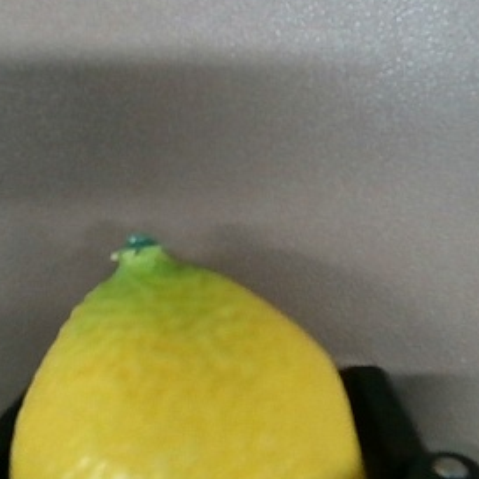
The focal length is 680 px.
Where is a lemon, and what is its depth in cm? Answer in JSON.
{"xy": [185, 427], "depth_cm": 10.0}
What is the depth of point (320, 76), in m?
0.137
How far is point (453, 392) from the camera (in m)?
0.147
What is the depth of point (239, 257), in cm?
14.2
